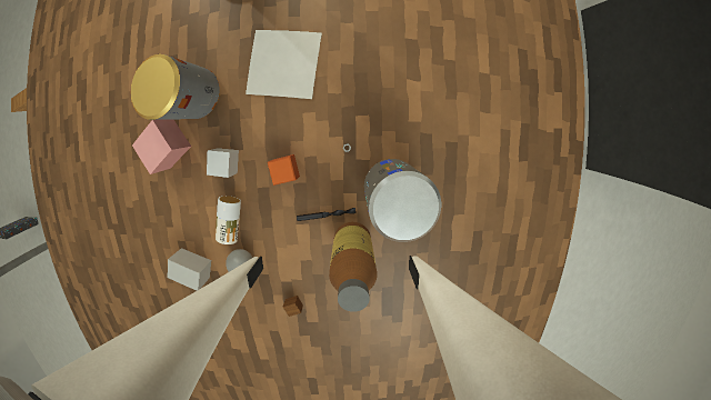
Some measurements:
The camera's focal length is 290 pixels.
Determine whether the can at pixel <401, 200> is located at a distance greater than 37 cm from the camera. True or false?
False.

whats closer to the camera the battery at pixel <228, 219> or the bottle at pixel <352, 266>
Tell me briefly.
I'd say the bottle.

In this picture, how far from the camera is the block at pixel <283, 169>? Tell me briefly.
The depth is 34.6 cm.

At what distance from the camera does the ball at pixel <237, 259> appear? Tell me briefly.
About 36.9 cm.

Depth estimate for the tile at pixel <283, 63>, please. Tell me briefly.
About 33.7 cm from the camera.

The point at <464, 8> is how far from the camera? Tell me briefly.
Around 32.0 cm.

